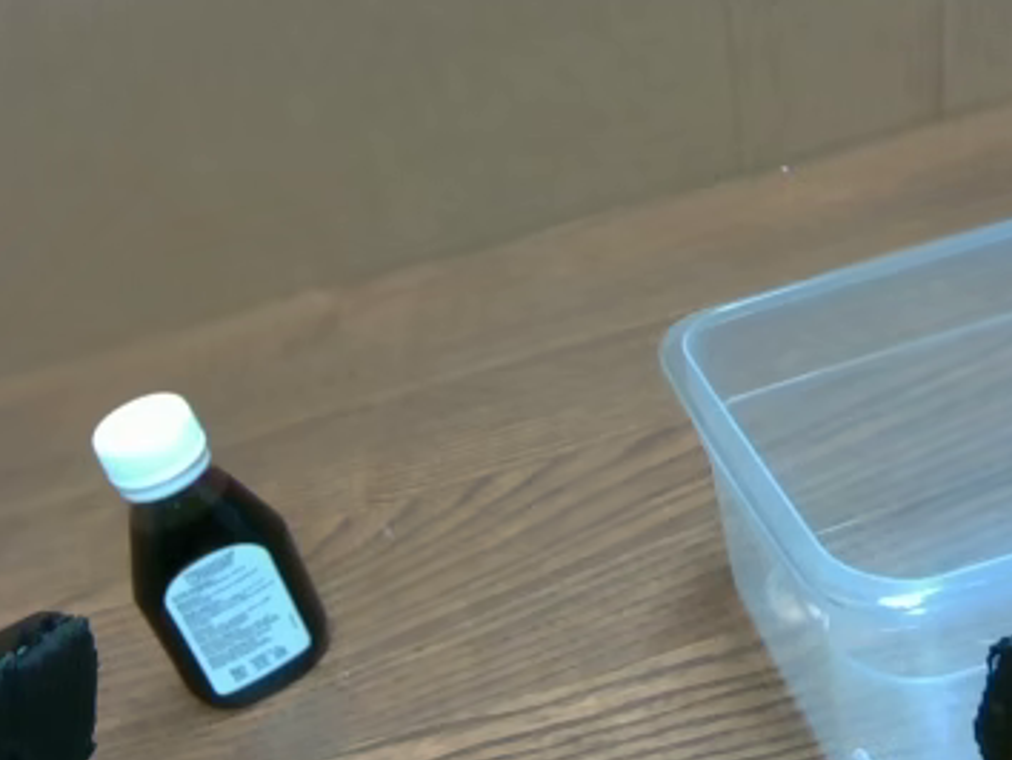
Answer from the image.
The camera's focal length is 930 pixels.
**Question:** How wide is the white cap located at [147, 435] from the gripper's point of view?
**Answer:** 2.9cm

